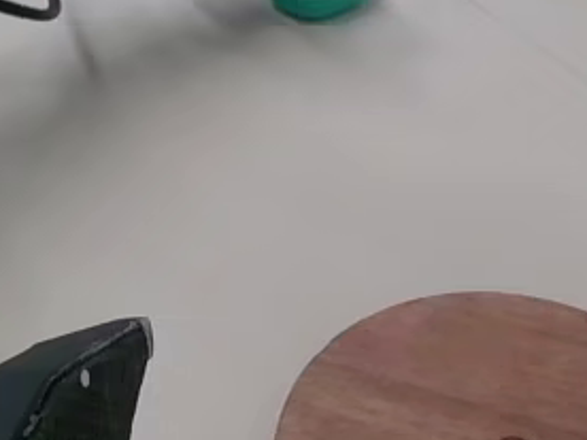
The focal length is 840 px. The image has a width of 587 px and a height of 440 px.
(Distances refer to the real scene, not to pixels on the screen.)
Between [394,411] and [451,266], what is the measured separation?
0.088 metres

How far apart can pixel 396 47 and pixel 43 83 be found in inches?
7.90

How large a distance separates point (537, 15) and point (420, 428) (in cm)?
36.5

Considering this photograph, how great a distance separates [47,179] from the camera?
0.388 m

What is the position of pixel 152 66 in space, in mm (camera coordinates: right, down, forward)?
(-77, -84, 473)

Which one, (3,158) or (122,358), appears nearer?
(122,358)

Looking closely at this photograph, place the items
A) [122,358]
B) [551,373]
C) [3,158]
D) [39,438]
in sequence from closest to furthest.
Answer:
[39,438] → [122,358] → [551,373] → [3,158]

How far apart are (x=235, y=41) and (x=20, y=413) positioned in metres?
0.444

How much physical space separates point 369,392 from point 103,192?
0.168 meters

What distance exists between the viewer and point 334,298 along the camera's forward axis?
0.321m

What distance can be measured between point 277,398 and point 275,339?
0.028 metres

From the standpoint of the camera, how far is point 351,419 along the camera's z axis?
261mm

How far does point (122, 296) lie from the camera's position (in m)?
0.324

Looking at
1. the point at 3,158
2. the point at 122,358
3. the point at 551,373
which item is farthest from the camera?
the point at 3,158

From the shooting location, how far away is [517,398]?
0.874 ft

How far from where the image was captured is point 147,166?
15.58 inches

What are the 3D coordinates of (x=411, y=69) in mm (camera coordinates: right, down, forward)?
(68, -86, 479)

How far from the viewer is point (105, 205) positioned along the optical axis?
37.1cm

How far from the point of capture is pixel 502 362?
10.96 inches

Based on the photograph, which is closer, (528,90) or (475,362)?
(475,362)

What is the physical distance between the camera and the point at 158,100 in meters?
0.443

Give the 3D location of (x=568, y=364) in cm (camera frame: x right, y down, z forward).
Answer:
(9.4, 4.9, 27.7)
